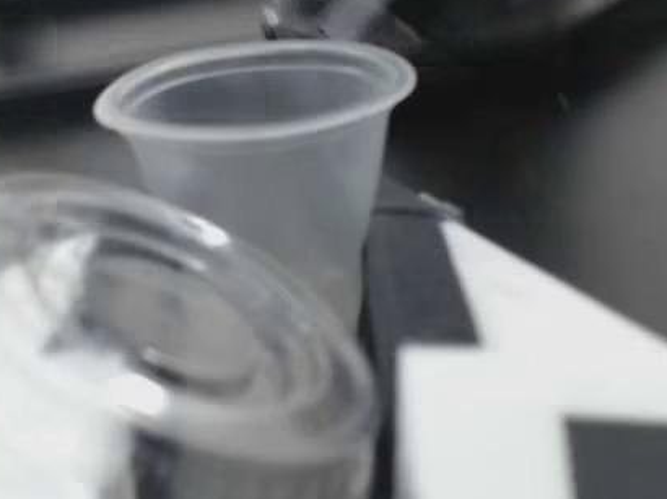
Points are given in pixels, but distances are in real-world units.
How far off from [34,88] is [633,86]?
1.045ft

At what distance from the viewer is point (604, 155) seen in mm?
419

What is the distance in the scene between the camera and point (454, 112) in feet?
1.556

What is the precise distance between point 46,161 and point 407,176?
0.199 m

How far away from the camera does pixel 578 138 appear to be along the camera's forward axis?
43.2 centimetres

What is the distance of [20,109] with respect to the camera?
575 millimetres

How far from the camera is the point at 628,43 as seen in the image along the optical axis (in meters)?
0.499

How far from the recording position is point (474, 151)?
1.447ft

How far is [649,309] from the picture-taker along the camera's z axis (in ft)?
1.098

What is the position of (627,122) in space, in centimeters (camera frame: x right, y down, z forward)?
(12.1, -5.3, 43.7)

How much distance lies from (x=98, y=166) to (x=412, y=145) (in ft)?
0.518

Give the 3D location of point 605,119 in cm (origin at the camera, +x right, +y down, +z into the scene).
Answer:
(11.4, -5.5, 44.3)

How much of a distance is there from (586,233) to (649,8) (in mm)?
158

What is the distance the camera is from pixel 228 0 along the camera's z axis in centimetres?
66.9

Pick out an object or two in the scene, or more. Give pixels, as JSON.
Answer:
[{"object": "lid", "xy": [137, 360]}, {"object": "cup", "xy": [257, 171]}]
